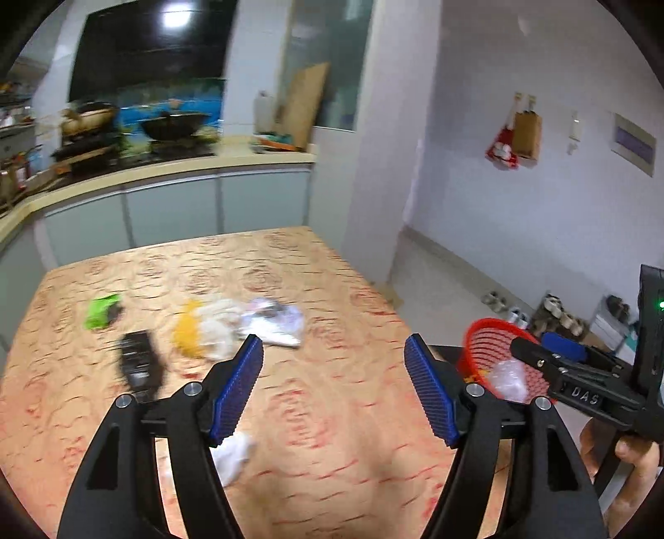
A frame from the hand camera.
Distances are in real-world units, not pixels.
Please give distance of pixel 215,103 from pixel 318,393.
1.437 m

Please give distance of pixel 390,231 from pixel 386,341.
0.802 m

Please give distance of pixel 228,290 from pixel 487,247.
1.977 m

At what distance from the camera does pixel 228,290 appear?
0.361 m

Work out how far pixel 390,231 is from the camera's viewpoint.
1.056 m

